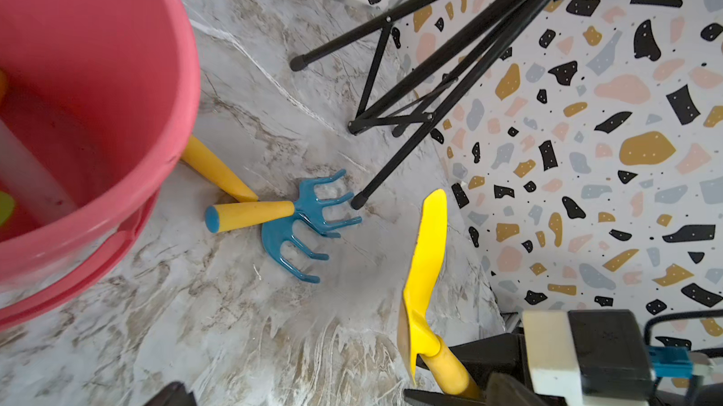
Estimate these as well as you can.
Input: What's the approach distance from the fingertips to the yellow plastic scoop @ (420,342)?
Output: 6.7 cm
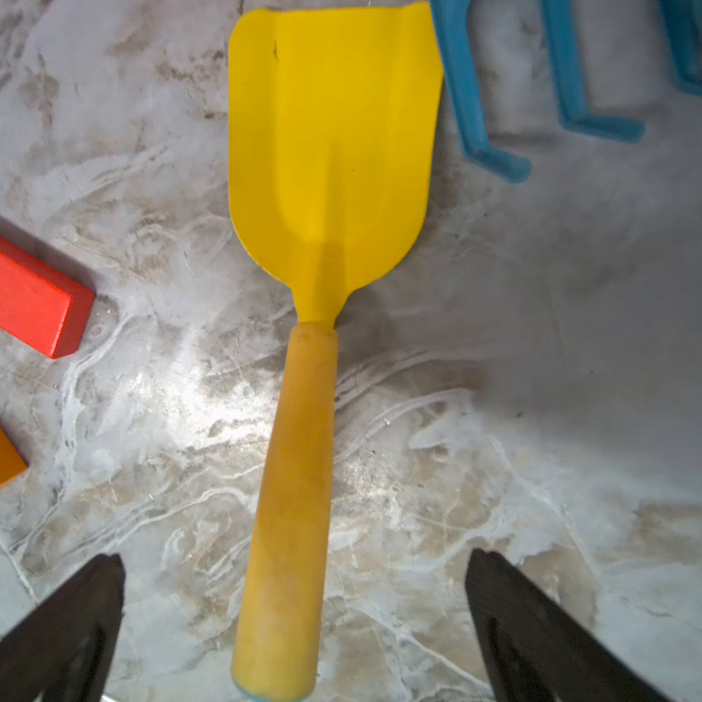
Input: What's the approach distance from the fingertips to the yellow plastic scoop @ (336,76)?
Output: 9.7 cm
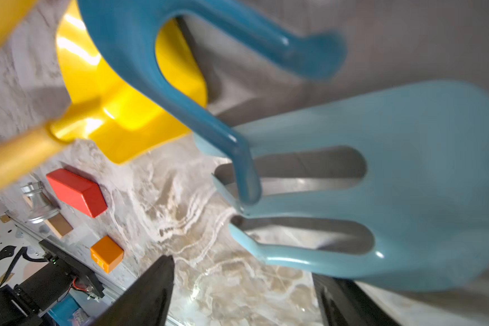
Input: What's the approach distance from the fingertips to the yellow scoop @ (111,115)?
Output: 4.2 cm
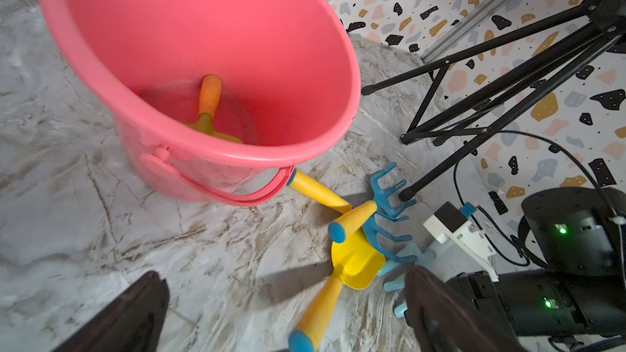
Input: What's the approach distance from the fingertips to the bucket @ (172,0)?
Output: 19.8 cm
